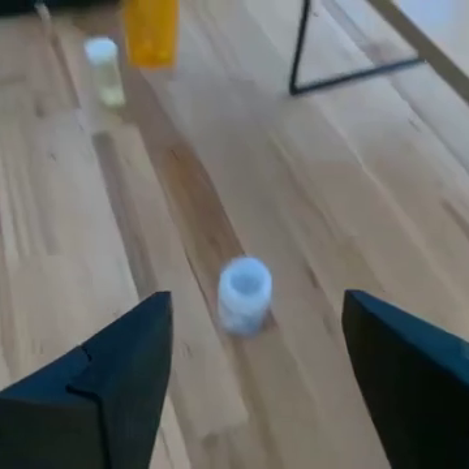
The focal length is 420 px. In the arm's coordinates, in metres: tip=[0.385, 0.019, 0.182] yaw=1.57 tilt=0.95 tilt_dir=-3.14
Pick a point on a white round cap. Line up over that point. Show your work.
White round cap: at (102, 50)
Going straight down, the gripper lands at: (243, 431)
Offset right in the image ≈ -0.118 m
Offset up in the image ≈ 0.288 m
Image right, in the arm's axes = (cos(yaw), sin(yaw)) = (cos(1.57), sin(1.57)) = (0.001, 1.000)
Image up, in the arm's axes = (-sin(yaw), cos(yaw)) = (-1.000, 0.001)
Move = offset right × image right + offset up × image up = -0.118 × (0.001, 1.000) + 0.288 × (-1.000, 0.001) = (-0.288, -0.118) m
Goal = tip + move = (0.385, 0.019) + (-0.288, -0.118) = (0.097, -0.099) m
Length of the move = √((-0.288)² + (-0.118)²) = 0.311 m
Lined up to begin with (within 0.02 m)? 0.311 ≥ 0.02, so no
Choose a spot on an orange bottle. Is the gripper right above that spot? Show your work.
Orange bottle: at (147, 44)
Going straight down, the gripper lands at: (243, 431)
Offset right in the image ≈ -0.072 m
Offset up in the image ≈ 0.258 m
Image right, in the arm's axes = (cos(yaw), sin(yaw)) = (cos(1.57), sin(1.57)) = (0.001, 1.000)
Image up, in the arm's axes = (-sin(yaw), cos(yaw)) = (-1.000, 0.001)
Move = offset right × image right + offset up × image up = -0.072 × (0.001, 1.000) + 0.258 × (-1.000, 0.001) = (-0.258, -0.072) m
Goal = tip + move = (0.385, 0.019) + (-0.258, -0.072) = (0.127, -0.053) m
Length of the move = √((-0.258)² + (-0.072)²) = 0.268 m
Lined up (within 0.02 m)? 0.268 ≥ 0.02, so no
